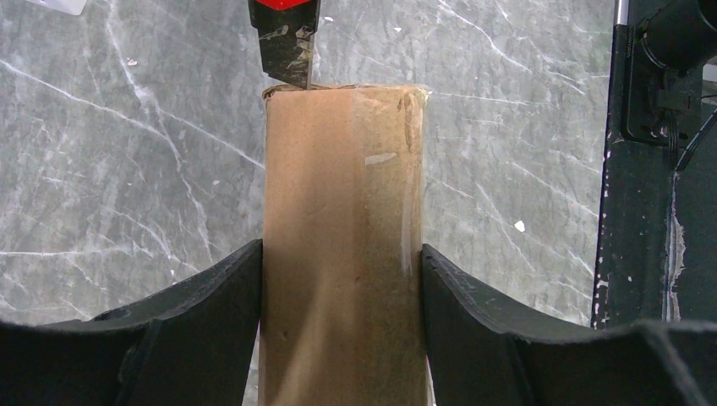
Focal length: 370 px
hmm, the red-and-black utility knife... left of my hand or right? Answer in a sentence.
I'd say left.
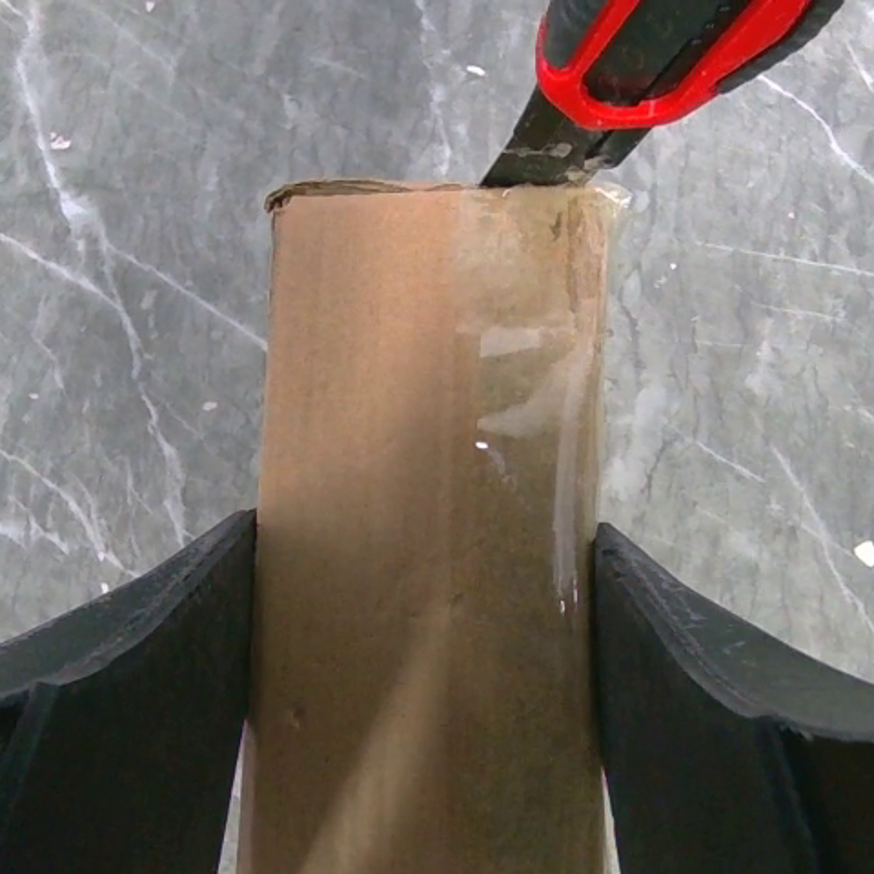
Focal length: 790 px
hmm, the red-and-black utility knife... left of my hand or right? Answer in a sentence.
I'd say right.
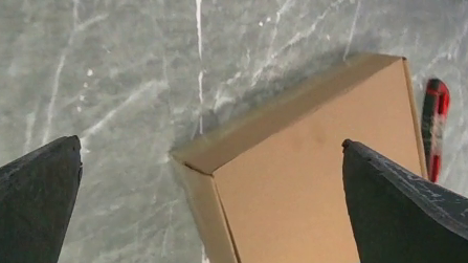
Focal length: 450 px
hmm, the box at 261,168... left of my hand or right? Answer in a sentence.
I'd say right.
